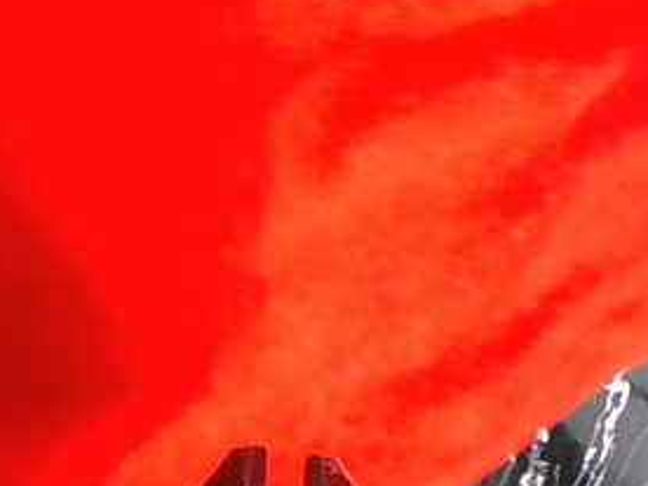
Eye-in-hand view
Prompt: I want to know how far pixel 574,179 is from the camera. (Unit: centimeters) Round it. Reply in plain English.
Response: The camera's distance to pixel 574,179 comes out to 24 centimeters.

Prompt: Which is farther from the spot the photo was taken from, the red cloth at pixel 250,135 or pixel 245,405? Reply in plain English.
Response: Measured from the camera, the farther of the red cloth at pixel 250,135 and pixel 245,405 is pixel 245,405.

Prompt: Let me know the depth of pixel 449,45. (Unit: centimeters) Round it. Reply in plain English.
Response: Pixel 449,45 sits 18 centimeters from the camera.

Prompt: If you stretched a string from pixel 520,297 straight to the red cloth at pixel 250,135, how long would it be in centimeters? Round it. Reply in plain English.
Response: The segment joining pixel 520,297 and the red cloth at pixel 250,135 has a length of 11 centimeters.

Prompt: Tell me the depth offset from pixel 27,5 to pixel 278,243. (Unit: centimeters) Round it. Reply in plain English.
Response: Pixel 278,243 is more remote from the camera than pixel 27,5 by 5 centimeters.

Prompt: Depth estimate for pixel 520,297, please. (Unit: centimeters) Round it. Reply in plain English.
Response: From the viewpoint of this photo, pixel 520,297 is 24 centimeters away.

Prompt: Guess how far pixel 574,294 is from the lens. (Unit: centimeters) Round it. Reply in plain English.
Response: Pixel 574,294 lies at roughly 27 centimeters from the camera.

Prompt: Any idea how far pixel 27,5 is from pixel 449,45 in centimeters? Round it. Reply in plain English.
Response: The actual distance between pixel 27,5 and pixel 449,45 is close to 9 centimeters.

